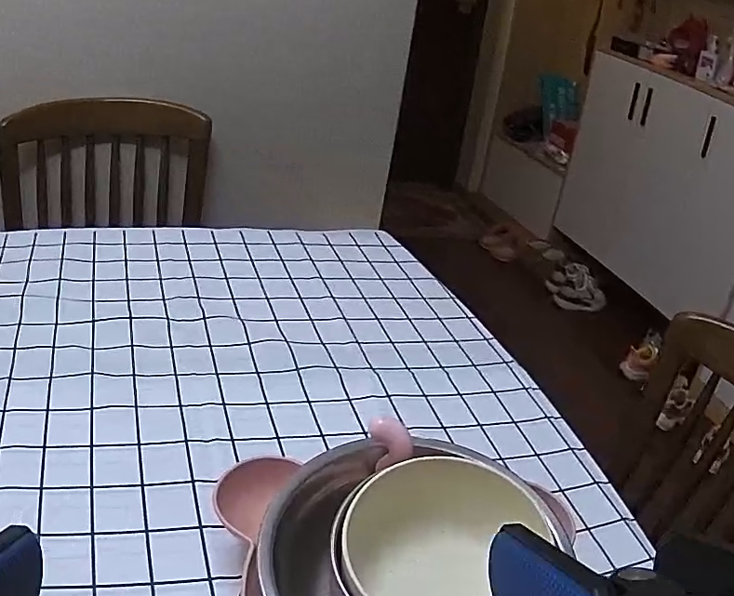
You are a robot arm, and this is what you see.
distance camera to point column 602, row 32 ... 2.54 metres.
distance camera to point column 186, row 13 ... 1.29 metres.
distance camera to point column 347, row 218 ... 1.67 metres.
